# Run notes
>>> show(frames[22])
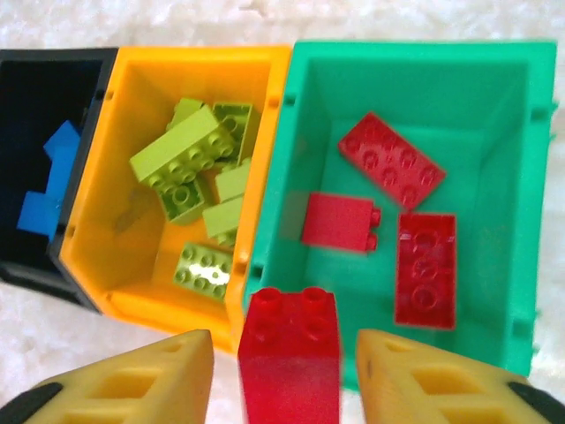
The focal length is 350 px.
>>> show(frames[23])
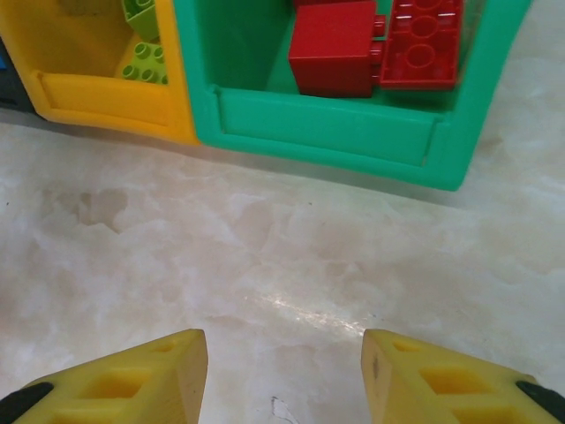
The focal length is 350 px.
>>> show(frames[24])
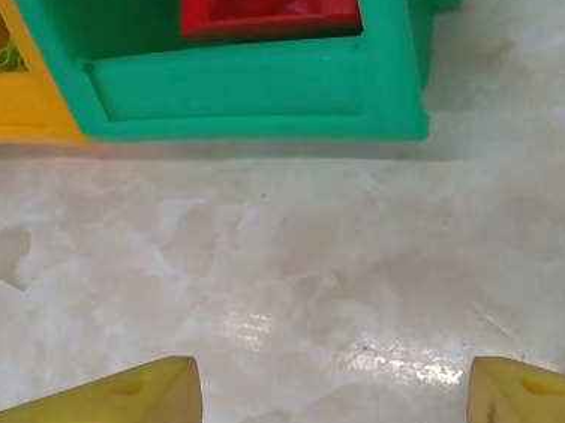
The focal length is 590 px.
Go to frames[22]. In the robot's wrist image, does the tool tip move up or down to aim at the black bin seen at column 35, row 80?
Up

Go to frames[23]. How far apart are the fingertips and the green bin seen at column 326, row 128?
~8.8 cm

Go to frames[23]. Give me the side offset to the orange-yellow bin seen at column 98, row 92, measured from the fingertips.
Left: 10.0 cm

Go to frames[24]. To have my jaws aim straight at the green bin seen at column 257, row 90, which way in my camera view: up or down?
Up

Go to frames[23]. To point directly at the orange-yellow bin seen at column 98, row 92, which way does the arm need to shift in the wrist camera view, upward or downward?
Up

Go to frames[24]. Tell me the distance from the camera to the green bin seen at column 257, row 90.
~16.6 cm

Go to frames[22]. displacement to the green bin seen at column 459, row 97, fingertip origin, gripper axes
Right: 9.6 cm, up: 4.9 cm and forward: 12.7 cm

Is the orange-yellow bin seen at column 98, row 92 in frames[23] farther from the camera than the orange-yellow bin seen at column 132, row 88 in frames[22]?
No

